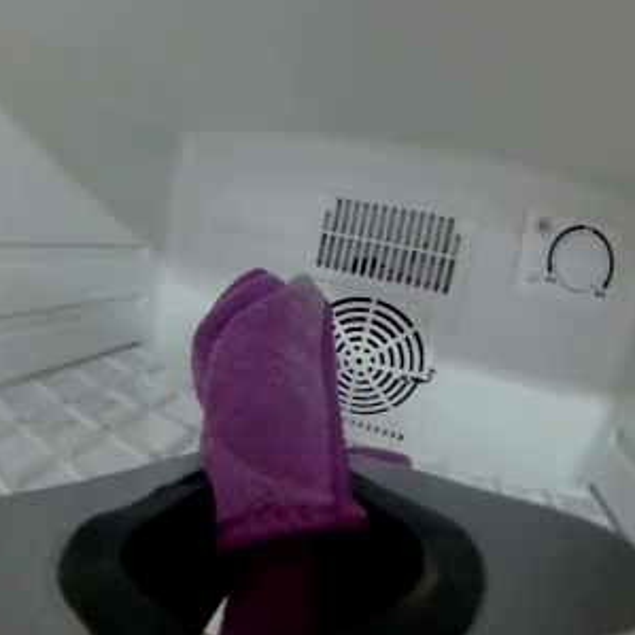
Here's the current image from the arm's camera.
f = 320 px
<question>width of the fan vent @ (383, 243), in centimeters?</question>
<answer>4.6 centimeters</answer>
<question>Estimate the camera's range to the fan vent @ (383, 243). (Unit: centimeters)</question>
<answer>18.6 centimeters</answer>
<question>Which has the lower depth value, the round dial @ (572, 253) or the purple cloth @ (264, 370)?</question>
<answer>the purple cloth</answer>
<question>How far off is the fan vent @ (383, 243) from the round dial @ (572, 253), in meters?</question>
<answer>0.109 meters</answer>
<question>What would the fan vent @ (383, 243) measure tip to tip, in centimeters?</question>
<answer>8.3 centimeters</answer>
